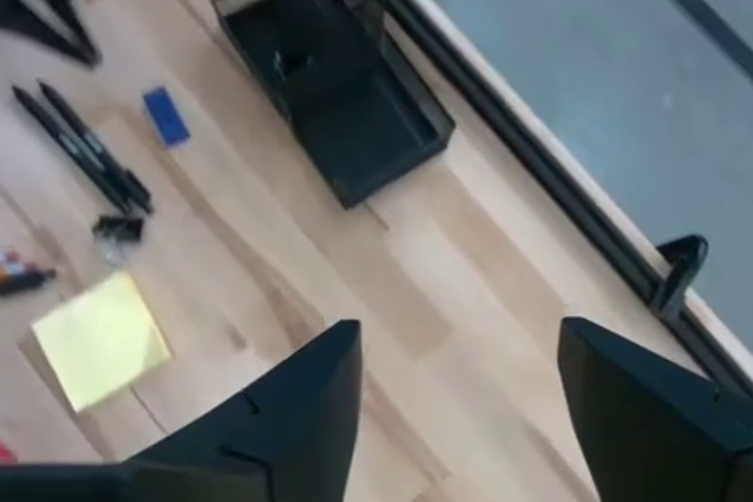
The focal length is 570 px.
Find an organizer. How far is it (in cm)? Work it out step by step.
Location: (335, 84)
Edges: (277, 107), (384, 35)
Apparent size = √((384 − 277)² + (107 − 35)²) = 129 px
True size ≈ 10.5 cm
Depth = focal length × true size / apparent size = 570 × 10.5 / 129 = 46.4 cm
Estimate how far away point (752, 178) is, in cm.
145.6
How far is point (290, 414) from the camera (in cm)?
6.9
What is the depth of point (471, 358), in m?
0.455
